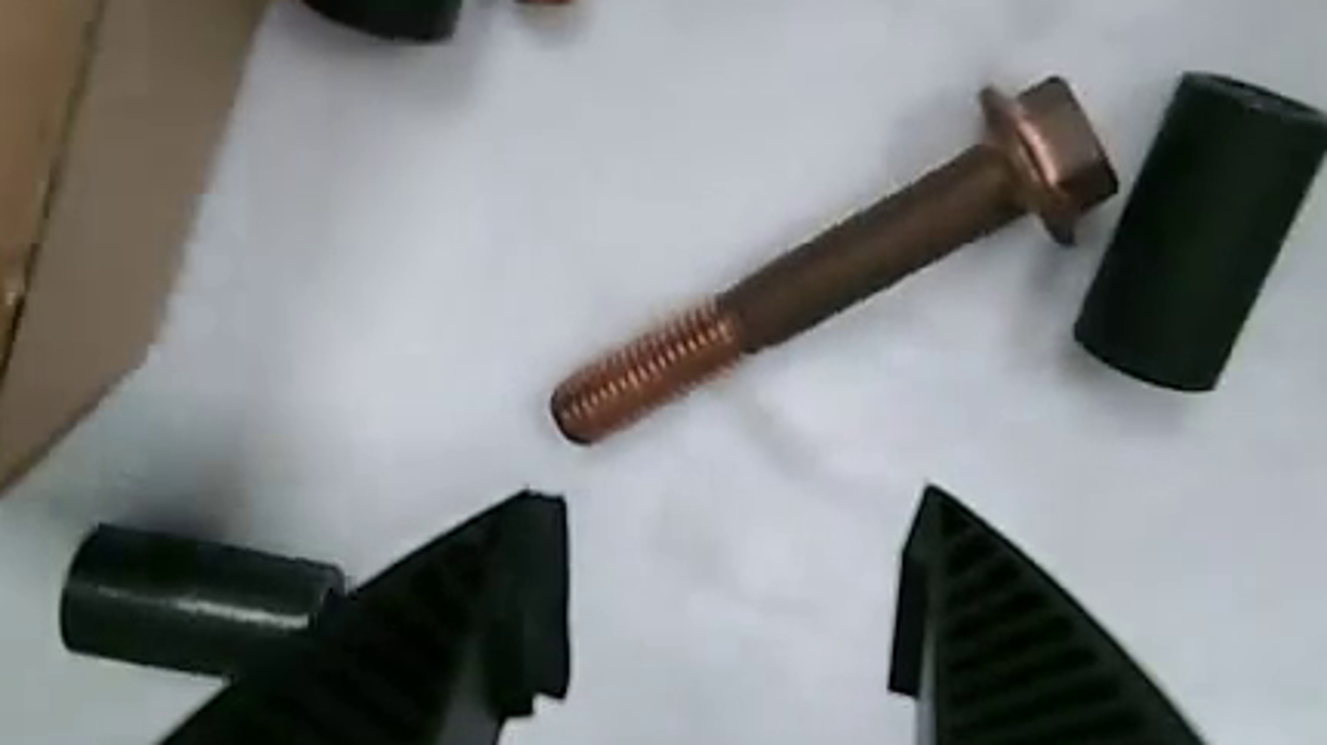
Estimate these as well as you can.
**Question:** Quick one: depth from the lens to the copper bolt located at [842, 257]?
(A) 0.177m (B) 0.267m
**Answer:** A

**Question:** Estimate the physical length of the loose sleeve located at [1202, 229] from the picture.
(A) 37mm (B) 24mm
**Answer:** A

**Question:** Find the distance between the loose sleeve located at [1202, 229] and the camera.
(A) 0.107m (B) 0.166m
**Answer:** B

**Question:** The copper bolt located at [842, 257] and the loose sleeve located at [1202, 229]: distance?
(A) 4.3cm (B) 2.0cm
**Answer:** A

